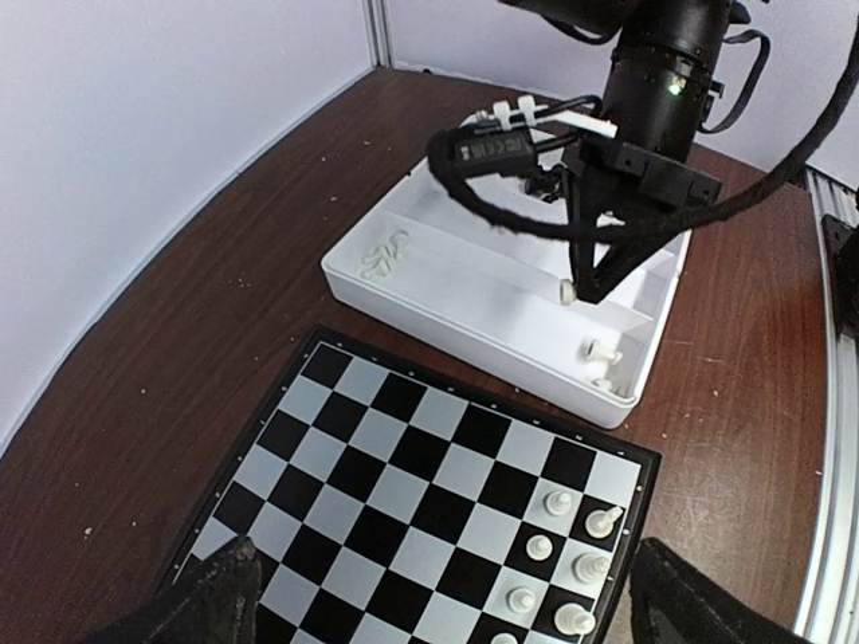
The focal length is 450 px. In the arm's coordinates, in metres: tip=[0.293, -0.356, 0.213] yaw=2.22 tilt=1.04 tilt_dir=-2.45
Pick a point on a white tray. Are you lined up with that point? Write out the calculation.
White tray: pixel (470, 287)
Going straight down, the gripper lands at: (466, 596)
Error right in the picture ≈ 0.008 m
Error up in the picture ≈ 0.247 m
Picture right, in the arm's axes = (cos(yaw), sin(yaw)) = (cos(2.22), sin(2.22)) = (-0.605, 0.797)
Picture up, in the arm's axes = (-sin(yaw), cos(yaw)) = (-0.797, -0.605)
Move = error right × picture right + error up × picture up = 0.008 × (-0.605, 0.797) + 0.247 × (-0.797, -0.605) = (-0.202, -0.143) m
Goal = tip + move = (0.293, -0.356) + (-0.202, -0.143) = (0.091, -0.499) m
Length of the move = √((-0.202)² + (-0.143)²) = 0.247 m
Lined up (within 0.02 m)? 0.247 ≥ 0.02, so no
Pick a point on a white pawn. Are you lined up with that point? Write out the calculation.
White pawn: pixel (573, 620)
Going straight down, the gripper lands at: (466, 596)
Error right in the picture ≈ 0.063 m
Error up in the picture ≈ -0.019 m
Picture right, in the arm's axes = (cos(yaw), sin(yaw)) = (cos(2.22), sin(2.22)) = (-0.605, 0.797)
Picture up, in the arm's axes = (-sin(yaw), cos(yaw)) = (-0.797, -0.605)
Move = error right × picture right + error up × picture up = 0.063 × (-0.605, 0.797) + (-0.019) × (-0.797, -0.605) = (-0.023, 0.062) m
Goal = tip + move = (0.293, -0.356) + (-0.023, 0.062) = (0.270, -0.294) m
Length of the move = √((-0.023)² + 0.062²) = 0.066 m
Lined up (within 0.02 m)? 0.066 ≥ 0.02, so no
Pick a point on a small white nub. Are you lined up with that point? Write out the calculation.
Small white nub: pixel (538, 546)
Going straight down, the gripper lands at: (466, 596)
Error right in the picture ≈ 0.044 m
Error up in the picture ≈ 0.030 m
Picture right, in the arm's axes = (cos(yaw), sin(yaw)) = (cos(2.22), sin(2.22)) = (-0.605, 0.797)
Picture up, in the arm's axes = (-sin(yaw), cos(yaw)) = (-0.797, -0.605)
Move = error right × picture right + error up × picture up = 0.044 × (-0.605, 0.797) + 0.030 × (-0.797, -0.605) = (-0.051, 0.017) m
Goal = tip + move = (0.293, -0.356) + (-0.051, 0.017) = (0.242, -0.339) m
Length of the move = √((-0.051)² + 0.017²) = 0.054 m
Lined up (within 0.02 m)? 0.054 ≥ 0.02, so no
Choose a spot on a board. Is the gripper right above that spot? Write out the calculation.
Board: pixel (385, 486)
Going straight down, the gripper lands at: (466, 596)
Error right in the picture ≈ -0.052 m
Error up in the picture ≈ 0.072 m
Picture right, in the arm's axes = (cos(yaw), sin(yaw)) = (cos(2.22), sin(2.22)) = (-0.605, 0.797)
Picture up, in the arm's axes = (-sin(yaw), cos(yaw)) = (-0.797, -0.605)
Move = error right × picture right + error up × picture up = -0.052 × (-0.605, 0.797) + 0.072 × (-0.797, -0.605) = (-0.026, -0.085) m
Goal = tip + move = (0.293, -0.356) + (-0.026, -0.085) = (0.267, -0.441) m
Length of the move = √((-0.026)² + (-0.085)²) = 0.089 m
Lined up (within 0.02 m)? 0.089 ≥ 0.02, so no
